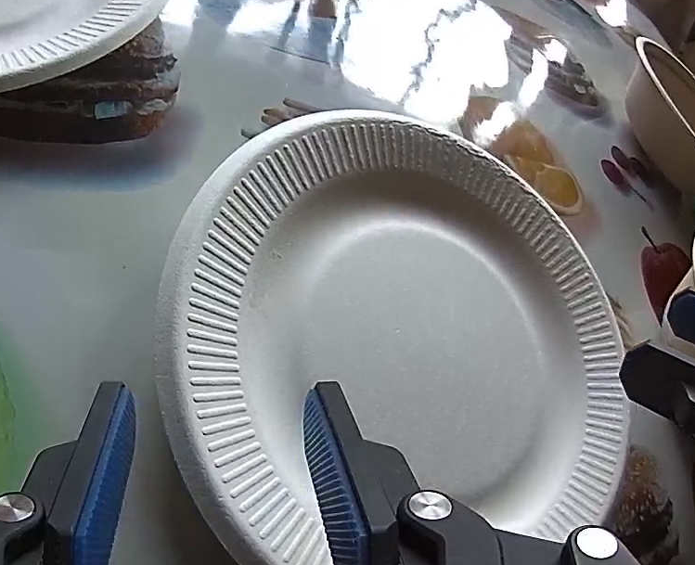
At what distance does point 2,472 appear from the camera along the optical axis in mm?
118

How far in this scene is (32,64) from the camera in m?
0.154

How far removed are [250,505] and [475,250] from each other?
0.421 feet

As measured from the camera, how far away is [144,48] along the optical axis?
201 millimetres

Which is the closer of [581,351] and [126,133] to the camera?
[126,133]

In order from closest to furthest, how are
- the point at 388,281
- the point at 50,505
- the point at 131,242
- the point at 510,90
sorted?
the point at 50,505 < the point at 131,242 < the point at 388,281 < the point at 510,90

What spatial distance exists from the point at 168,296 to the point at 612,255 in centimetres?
23.2

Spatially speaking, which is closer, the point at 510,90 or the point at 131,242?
the point at 131,242

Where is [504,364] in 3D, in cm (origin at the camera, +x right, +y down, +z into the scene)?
(5.7, 2.9, 19.8)

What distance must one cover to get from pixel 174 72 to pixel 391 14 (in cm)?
14.4

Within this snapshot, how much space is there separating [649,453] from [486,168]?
148mm

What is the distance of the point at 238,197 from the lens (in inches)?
6.33

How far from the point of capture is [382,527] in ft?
0.259

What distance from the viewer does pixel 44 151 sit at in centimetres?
16.2

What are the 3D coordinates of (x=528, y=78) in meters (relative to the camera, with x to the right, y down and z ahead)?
(0.117, -0.121, 0.325)

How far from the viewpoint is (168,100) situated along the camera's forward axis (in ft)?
0.637

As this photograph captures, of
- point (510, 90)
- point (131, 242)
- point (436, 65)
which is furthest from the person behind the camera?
point (510, 90)

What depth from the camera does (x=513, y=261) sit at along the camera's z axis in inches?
8.51

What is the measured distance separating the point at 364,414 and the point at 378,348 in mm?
22

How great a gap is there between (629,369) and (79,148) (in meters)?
0.189

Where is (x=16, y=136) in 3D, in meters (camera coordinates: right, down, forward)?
(-0.107, -0.048, 0.160)

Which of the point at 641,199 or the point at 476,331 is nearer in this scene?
the point at 476,331

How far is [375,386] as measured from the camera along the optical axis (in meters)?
0.173
